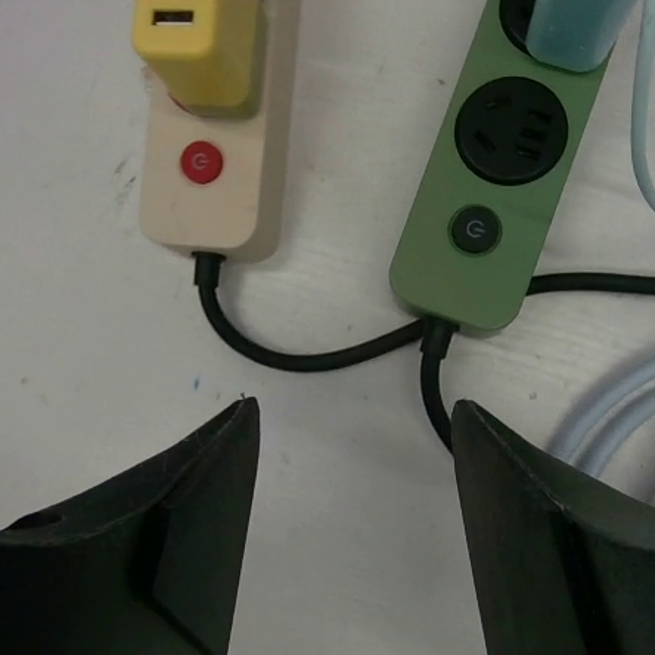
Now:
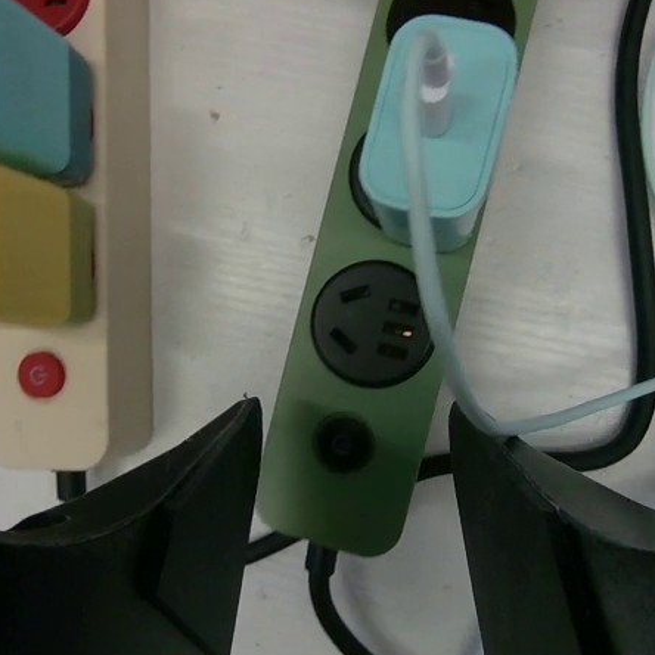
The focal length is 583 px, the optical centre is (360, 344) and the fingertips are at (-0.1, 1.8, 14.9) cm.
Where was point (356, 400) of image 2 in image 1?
[489, 195]
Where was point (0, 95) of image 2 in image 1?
out of view
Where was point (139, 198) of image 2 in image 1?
[292, 29]
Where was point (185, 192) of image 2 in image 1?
[329, 33]
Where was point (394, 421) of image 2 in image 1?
[522, 214]
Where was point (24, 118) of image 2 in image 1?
out of view
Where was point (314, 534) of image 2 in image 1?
[442, 306]
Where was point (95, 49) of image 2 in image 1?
out of view
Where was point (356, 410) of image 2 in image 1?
[488, 203]
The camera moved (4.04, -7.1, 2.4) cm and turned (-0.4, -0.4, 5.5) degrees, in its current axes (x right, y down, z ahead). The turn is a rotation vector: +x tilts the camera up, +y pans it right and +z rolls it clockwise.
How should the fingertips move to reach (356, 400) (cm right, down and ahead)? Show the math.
Match in image 1: (489, 195)
Lens distortion: small
With the camera's turn undone = (489, 195) rotated by (0.4, 0.4, -5.5) degrees = (478, 179)
Parallax in y = 179 - 400 = -221 px
Pixels from centre = 179 - 344 = -165 px
Depth = (focal length × move down - pixels from centre × move ahead) / parallax = (583 × (-7.1) - (-165) × 2.4) / (-221) = (-4139.3 - (-396)) / (-221) = -3743.3 / (-221) = 16.9 cm
Right of the camera = (x - centre x) × depth / focal length = (356 - 360) × 16.9 / 583 = -0.1 cm
Down from the camera = (y - centre y) × depth / focal length = (400 - 344) × 16.9 / 583 = 1.6 cm
From the fingertips = (right, down, depth) - fingertips = (-0.1, 1.6, 16.9) - (-0.1, 1.8, 14.9) = (0.0, -0.2, 2.0) cm
Between the fingers? maybe
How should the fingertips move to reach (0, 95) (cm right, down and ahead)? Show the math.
Match in image 1: out of view, so can't triangulate
Estimated depth ≈ 13.9 cm
Right of the camera = (x - centre x) × depth / focal length = (0 - 360) × 13.9 / 583 = -8.6 cm
Down from the camera = (y - centre y) × depth / focal length = (95 - 344) × 13.9 / 583 = -5.9 cm
From the fingertips = (right, down, depth) - fingertips = (-8.6, -5.9, 13.9) - (-0.1, 1.8, 14.9) = (-8.5, -7.7, -1.0) cm
Between the fingers? no
